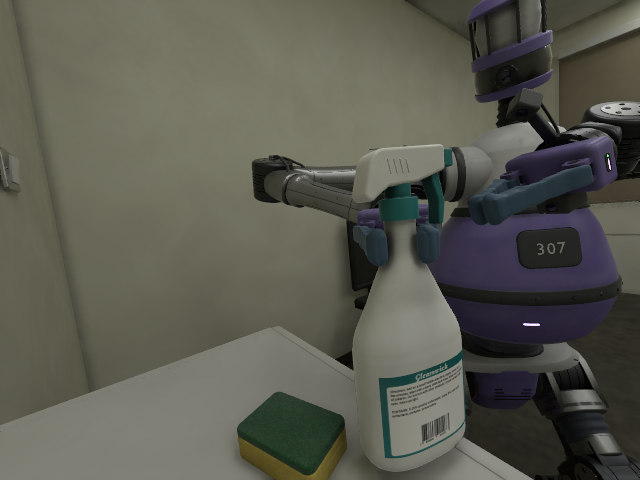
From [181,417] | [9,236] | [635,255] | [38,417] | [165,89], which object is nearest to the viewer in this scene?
[181,417]

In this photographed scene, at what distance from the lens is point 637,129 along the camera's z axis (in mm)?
285

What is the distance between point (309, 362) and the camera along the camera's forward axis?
1.412 feet

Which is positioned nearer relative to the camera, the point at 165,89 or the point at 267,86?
the point at 165,89

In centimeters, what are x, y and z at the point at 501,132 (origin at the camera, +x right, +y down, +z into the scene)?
(40.4, -24.0, 59.6)

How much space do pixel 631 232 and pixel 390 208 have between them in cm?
358.2

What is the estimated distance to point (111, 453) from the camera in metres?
0.291

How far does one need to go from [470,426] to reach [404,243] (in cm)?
145.3

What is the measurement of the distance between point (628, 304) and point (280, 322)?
297.5 cm

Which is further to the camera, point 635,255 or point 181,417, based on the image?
point 635,255

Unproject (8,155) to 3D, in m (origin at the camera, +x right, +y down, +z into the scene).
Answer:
(-0.681, -0.185, 0.584)

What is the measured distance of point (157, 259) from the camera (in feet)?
3.748

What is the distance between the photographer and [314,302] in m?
1.640

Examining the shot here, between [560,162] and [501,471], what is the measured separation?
0.298 m

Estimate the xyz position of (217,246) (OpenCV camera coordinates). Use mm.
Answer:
(-494, 31, 1289)

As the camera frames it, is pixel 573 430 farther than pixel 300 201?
Yes

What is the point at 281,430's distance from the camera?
25.9 cm

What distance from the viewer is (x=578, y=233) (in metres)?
0.545

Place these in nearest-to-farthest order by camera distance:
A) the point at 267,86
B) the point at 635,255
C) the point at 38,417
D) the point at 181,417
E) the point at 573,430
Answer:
the point at 181,417 < the point at 38,417 < the point at 573,430 < the point at 267,86 < the point at 635,255

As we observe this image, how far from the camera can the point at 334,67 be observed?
168.4 cm

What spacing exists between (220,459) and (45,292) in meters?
0.773

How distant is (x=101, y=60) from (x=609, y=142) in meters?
1.466

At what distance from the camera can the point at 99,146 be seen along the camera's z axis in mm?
1020
